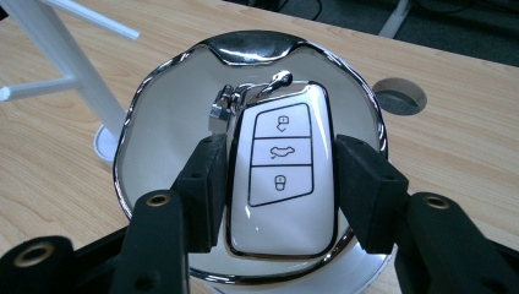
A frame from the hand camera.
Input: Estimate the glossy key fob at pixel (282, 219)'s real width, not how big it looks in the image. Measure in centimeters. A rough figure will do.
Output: 4 centimeters
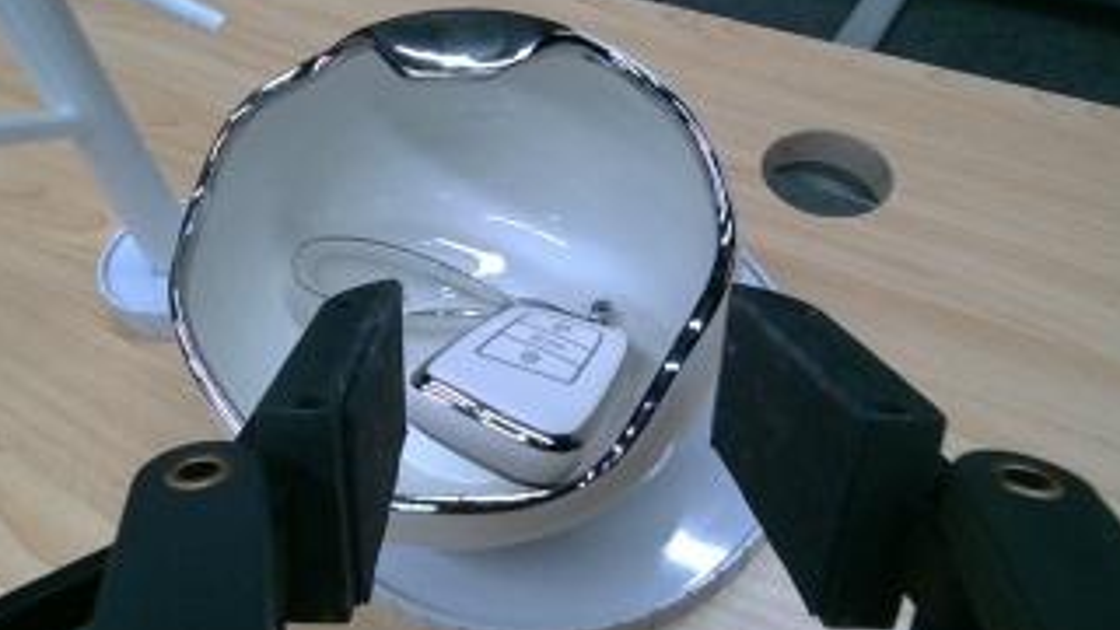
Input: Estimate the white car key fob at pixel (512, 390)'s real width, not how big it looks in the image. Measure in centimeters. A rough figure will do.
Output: 4 centimeters
